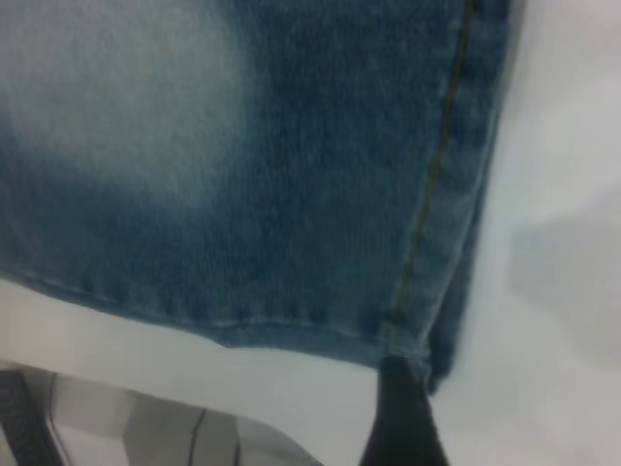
Report the depth value at the point at (x=80, y=58). (Unit: meters)
Approximately 0.251 m.
What distance is there between the point at (x=540, y=215) and the point at (x=372, y=293) in meters?
Approximately 0.063 m.
Quick check: how far is the point at (x=461, y=199) from the point at (x=437, y=55) in meters?
Approximately 0.046 m.
Is the point at (x=480, y=142) nearer than 0.1 m to the camera or not? Return a boolean.
False
So how far away from us is the point at (x=415, y=307) in this picture in meters?
Approximately 0.208 m.
dist the point at (x=80, y=58) to the point at (x=480, y=142) in meters?
Approximately 0.170 m.
What's the distance from my viewpoint to the point at (x=461, y=199) in meters?
Approximately 0.191 m.
